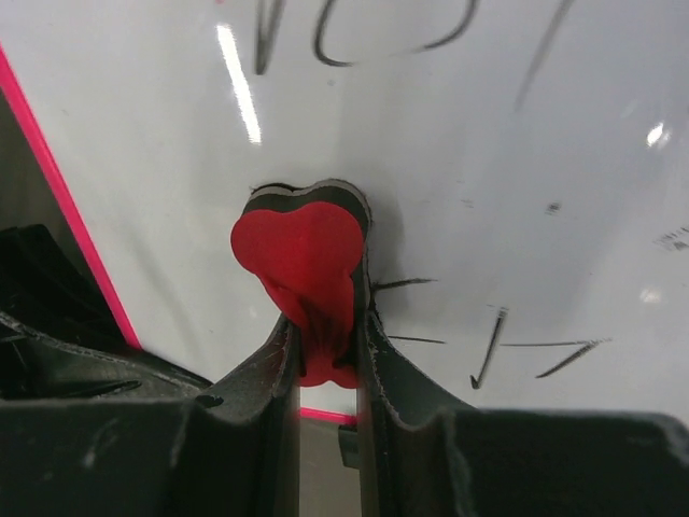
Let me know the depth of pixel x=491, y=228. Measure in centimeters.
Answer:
About 12.7 centimeters from the camera.
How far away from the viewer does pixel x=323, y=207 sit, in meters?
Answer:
Looks like 0.109 meters.
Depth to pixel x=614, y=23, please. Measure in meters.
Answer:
Its depth is about 0.091 meters.
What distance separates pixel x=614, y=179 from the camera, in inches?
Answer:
I'd say 4.3 inches.
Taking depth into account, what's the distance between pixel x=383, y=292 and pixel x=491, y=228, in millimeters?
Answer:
43 millimeters
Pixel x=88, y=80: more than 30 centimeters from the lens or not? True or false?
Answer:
false
